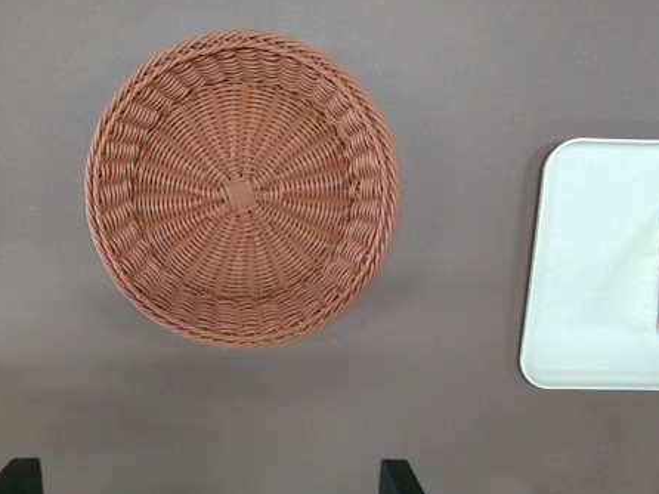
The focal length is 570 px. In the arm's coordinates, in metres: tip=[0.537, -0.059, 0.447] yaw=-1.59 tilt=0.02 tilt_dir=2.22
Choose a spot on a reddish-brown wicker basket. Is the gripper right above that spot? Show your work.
Reddish-brown wicker basket: pixel (243, 176)
Where the gripper would land: (250, 260)
Gap right in the image ~ -0.007 m
Gap up in the image ~ 0.085 m
Image right, in the arm's axes = (cos(yaw), sin(yaw)) = (cos(-1.59), sin(-1.59)) = (-0.019, -1.000)
Image up, in the arm's axes = (-sin(yaw), cos(yaw)) = (1.000, -0.019)
Move = gap right * image right + gap up * image up = -0.007 * (-0.019, -1.000) + 0.085 * (1.000, -0.019) = (0.085, 0.005) m
Goal = tip + move = (0.537, -0.059) + (0.085, 0.005) = (0.622, -0.054) m
Distance to move = sqrt(0.085**2 + 0.005**2) = 0.085 m
Lined up (within 0.02 m)? 0.085 >= 0.02, so no
